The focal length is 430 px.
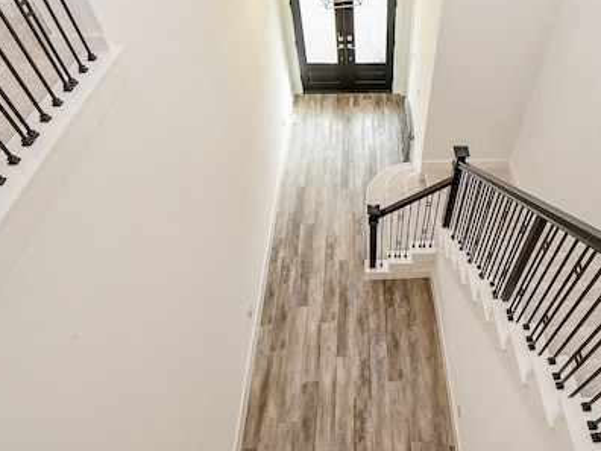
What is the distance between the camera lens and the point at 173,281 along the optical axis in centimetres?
250

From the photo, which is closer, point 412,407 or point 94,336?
point 94,336

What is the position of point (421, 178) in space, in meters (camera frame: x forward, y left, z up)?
(5.06, -1.49, 0.58)

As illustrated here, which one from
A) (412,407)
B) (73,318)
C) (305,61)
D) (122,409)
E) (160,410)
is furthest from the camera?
(305,61)

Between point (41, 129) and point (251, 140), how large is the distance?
2.96 m

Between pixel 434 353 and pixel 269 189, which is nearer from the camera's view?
pixel 434 353

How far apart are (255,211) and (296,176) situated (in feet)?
5.23

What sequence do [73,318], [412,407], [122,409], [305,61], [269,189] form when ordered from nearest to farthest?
[73,318], [122,409], [412,407], [269,189], [305,61]

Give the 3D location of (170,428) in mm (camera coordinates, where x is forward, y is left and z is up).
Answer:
(2481, 647, -1055)

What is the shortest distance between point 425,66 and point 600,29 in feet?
6.22

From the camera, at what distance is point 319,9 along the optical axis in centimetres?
640

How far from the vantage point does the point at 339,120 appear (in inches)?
267

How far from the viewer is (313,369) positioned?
4.08 m

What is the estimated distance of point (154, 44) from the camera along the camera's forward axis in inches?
90.7

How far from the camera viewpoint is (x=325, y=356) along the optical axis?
4146mm

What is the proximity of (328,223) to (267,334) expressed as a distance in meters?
1.57

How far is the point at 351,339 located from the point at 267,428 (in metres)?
1.04

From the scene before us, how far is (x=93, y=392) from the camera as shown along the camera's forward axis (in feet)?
5.89

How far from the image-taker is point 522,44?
11.7 ft

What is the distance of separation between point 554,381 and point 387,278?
2935mm

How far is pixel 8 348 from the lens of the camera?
1404 mm

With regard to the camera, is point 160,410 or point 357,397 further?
point 357,397

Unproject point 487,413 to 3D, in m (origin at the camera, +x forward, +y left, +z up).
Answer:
(2.61, -1.18, -1.18)
